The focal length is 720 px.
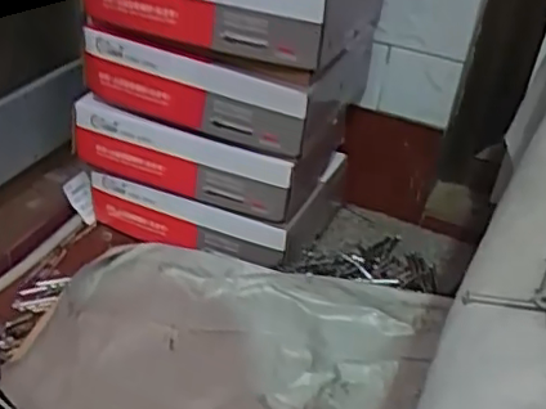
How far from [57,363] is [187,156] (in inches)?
14.38

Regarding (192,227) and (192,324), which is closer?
(192,324)

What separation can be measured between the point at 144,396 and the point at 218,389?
97mm

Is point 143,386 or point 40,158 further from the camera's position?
point 40,158

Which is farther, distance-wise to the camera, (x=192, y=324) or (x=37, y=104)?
(x=37, y=104)

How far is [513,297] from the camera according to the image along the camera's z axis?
0.58 m

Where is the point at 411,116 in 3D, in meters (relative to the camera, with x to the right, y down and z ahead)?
(0.247, -0.157, 1.287)

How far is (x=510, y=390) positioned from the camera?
20.08 inches

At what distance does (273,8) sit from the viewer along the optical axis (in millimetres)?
905

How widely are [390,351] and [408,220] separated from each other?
0.49m

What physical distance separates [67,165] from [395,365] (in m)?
0.70

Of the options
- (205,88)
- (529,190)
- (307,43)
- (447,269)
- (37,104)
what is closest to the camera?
(529,190)

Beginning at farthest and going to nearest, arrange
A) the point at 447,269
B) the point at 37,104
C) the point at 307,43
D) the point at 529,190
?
the point at 447,269 → the point at 37,104 → the point at 307,43 → the point at 529,190

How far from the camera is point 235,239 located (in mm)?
1200

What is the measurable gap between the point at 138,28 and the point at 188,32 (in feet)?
0.29

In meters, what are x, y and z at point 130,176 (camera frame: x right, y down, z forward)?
(-0.238, -0.046, 1.199)

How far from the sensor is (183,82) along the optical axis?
3.455ft

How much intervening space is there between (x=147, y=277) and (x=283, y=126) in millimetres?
298

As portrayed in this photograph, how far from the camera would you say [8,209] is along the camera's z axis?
51.34 inches

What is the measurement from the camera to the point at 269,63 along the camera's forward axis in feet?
3.19

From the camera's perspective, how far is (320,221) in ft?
4.29

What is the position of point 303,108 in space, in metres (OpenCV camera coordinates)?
(0.042, -0.134, 1.004)

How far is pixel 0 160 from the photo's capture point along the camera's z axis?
1.24m
